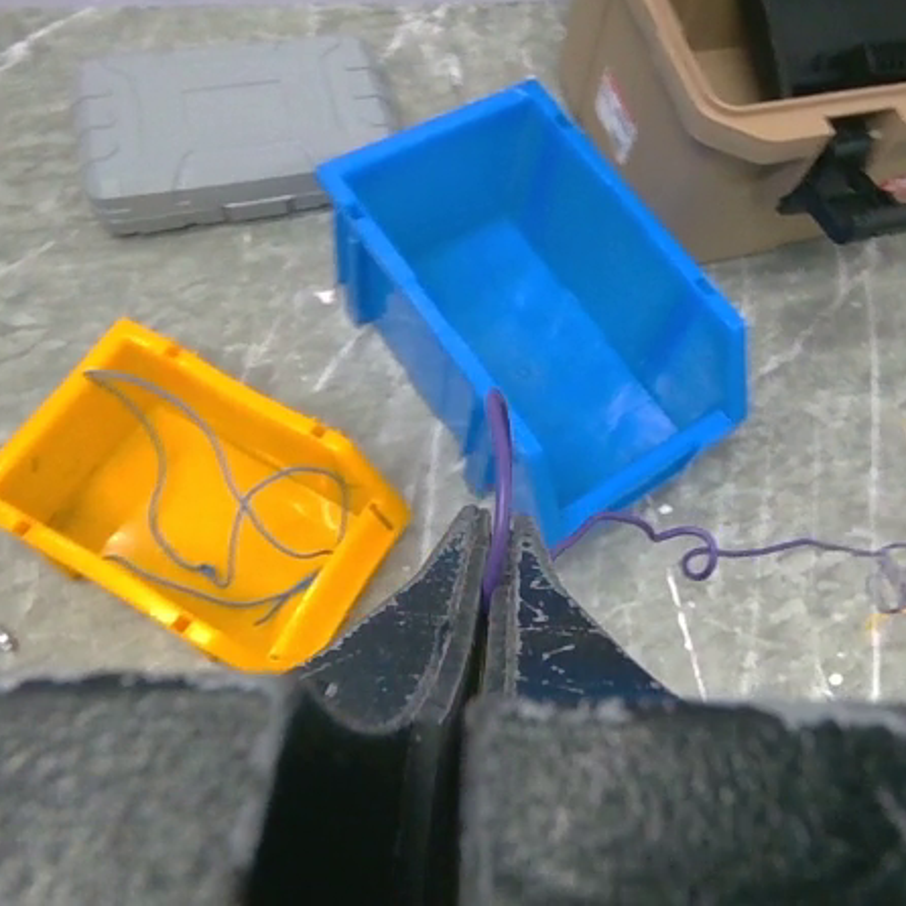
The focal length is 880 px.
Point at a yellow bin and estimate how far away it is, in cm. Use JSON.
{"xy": [256, 596], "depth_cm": 48.4}
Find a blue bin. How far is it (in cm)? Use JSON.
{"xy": [531, 295], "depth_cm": 59.8}
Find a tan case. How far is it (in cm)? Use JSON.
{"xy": [663, 3], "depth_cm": 49.4}
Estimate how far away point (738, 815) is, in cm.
3.1
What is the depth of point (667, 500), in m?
0.555
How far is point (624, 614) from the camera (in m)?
0.518
